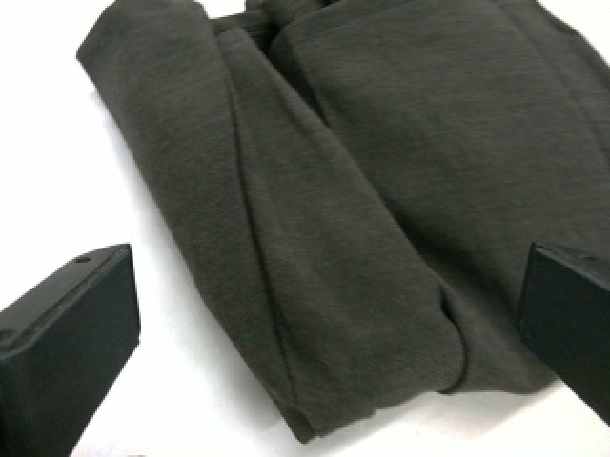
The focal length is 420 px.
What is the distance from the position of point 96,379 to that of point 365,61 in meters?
0.154

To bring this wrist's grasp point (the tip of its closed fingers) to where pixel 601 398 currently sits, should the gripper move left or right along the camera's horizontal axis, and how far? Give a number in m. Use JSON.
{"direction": "right", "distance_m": 0.043}

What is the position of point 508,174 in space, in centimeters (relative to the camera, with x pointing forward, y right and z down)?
(16.2, 7.9, -2.1)

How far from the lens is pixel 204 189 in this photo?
0.495 ft

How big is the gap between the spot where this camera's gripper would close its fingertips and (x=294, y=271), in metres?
0.031

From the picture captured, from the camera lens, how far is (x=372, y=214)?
0.518 ft

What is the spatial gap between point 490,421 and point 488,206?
99 millimetres

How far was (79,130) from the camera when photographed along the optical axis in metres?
0.201

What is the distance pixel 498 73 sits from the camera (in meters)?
0.171

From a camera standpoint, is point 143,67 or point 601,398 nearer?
point 601,398

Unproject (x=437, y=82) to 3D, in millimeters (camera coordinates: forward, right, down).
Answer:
(170, 54, -60)

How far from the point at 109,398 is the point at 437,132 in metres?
0.162

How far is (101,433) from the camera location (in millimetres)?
145

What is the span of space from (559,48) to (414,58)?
0.070 metres

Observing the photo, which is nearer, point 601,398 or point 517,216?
point 601,398

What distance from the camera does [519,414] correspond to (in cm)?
19.2

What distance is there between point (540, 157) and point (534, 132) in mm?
10

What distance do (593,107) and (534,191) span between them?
5.0 centimetres

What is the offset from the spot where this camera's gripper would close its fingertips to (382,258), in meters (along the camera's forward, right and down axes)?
(0.037, 0.021, 0.003)

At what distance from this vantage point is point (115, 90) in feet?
0.591

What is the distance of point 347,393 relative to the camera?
137 mm

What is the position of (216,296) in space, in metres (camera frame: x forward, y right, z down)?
(0.146, -0.031, 0.024)

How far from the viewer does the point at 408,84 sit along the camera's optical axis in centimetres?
17.1

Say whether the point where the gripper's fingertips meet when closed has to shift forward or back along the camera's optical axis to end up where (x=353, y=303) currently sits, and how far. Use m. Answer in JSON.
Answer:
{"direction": "forward", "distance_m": 0.029}
